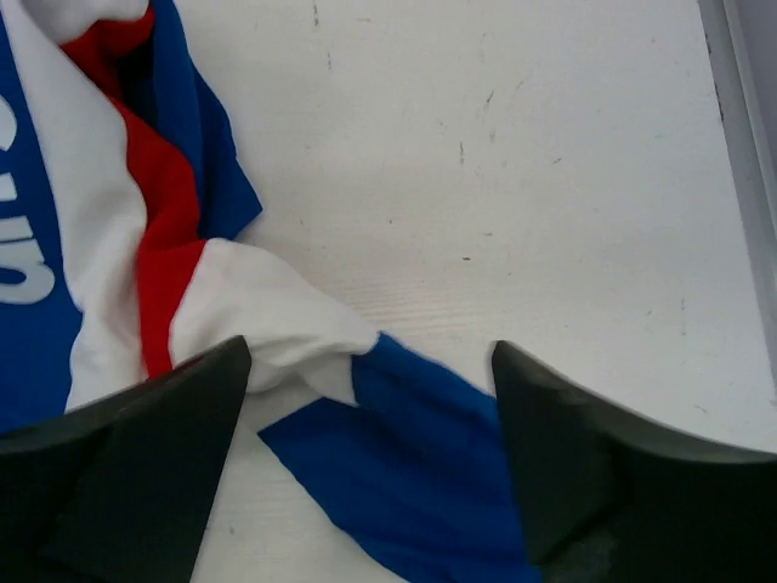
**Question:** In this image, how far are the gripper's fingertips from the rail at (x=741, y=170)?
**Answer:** 0.336 m

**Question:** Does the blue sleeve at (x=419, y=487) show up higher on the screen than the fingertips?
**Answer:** no

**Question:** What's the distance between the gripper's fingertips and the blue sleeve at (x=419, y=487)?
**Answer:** 0.139 m

